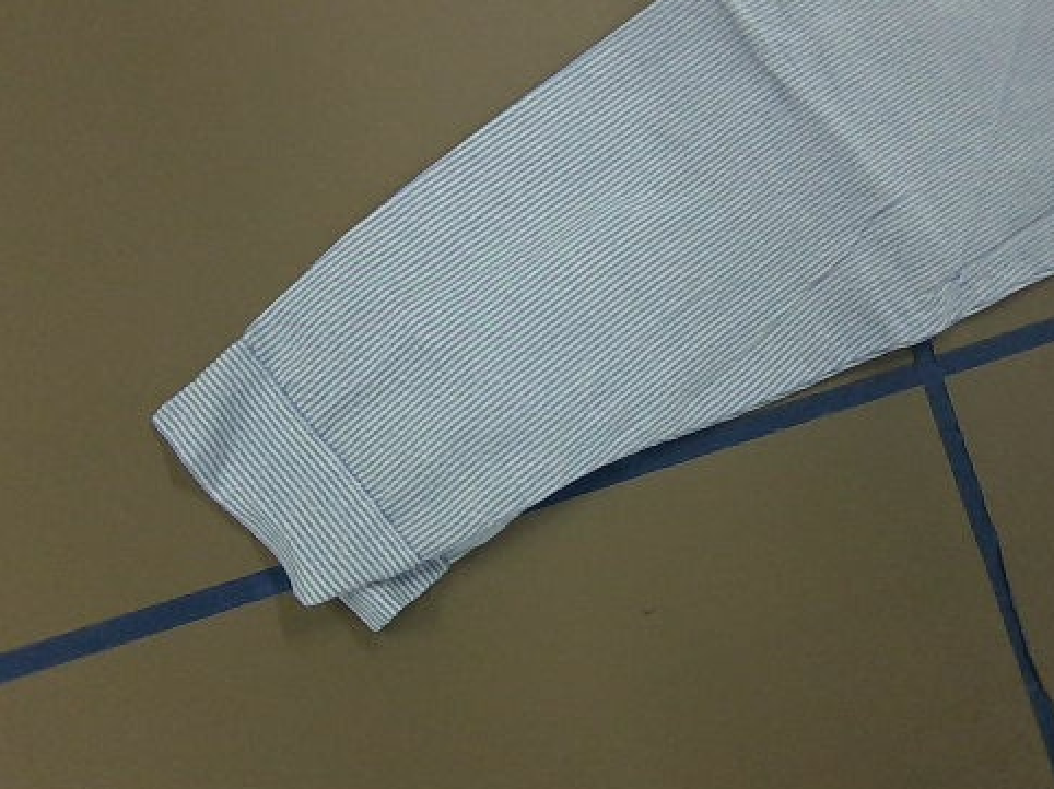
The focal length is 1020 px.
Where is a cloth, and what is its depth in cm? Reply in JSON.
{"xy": [939, 90], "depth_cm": 43.8}
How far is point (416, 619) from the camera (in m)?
0.38
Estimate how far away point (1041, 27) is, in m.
0.45
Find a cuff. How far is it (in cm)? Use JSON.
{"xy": [232, 427], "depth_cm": 37.3}
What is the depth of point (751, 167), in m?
0.42
